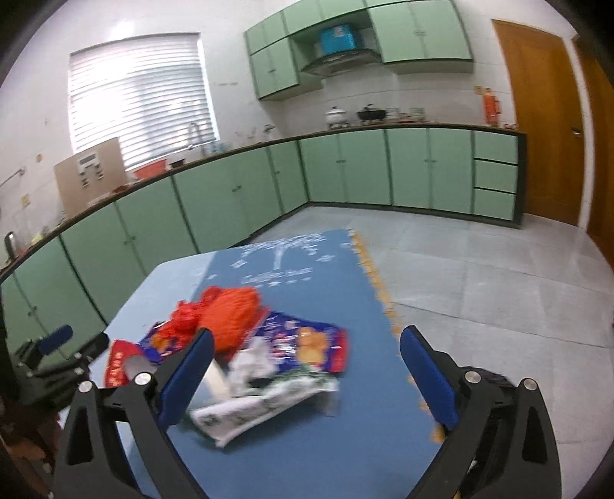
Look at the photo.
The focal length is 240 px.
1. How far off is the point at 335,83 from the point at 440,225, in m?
1.95 metres
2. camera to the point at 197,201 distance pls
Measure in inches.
60 inches
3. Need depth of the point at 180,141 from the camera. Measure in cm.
176 centimetres
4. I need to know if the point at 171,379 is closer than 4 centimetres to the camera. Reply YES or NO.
NO
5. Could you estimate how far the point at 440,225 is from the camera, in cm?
162 centimetres
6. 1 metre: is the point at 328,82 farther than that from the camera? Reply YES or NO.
YES
